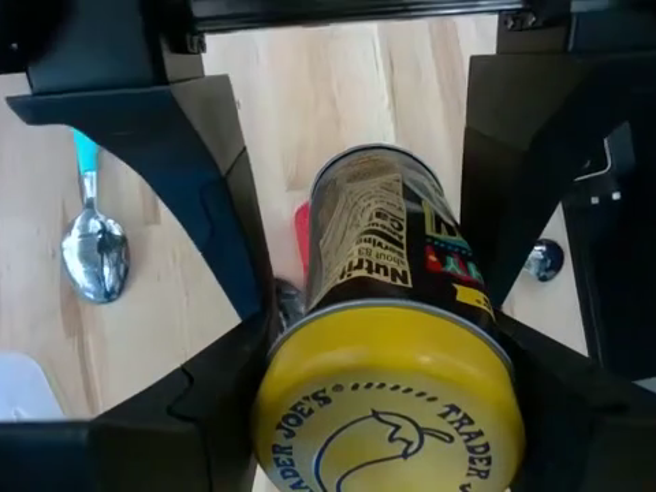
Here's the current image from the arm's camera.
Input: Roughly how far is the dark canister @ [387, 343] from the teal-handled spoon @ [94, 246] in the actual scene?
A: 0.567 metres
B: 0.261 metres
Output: B
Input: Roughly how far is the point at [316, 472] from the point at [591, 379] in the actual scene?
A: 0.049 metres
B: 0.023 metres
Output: A
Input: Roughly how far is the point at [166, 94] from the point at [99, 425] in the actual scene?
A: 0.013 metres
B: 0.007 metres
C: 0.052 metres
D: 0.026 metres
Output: C
